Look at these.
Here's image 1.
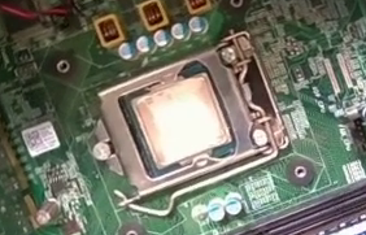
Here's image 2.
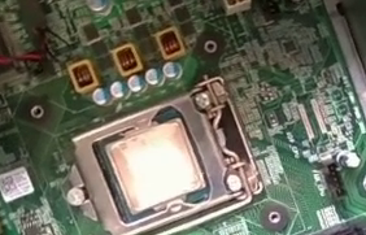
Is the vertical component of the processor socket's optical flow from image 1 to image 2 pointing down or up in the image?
Down
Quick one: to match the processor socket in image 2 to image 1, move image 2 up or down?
Up
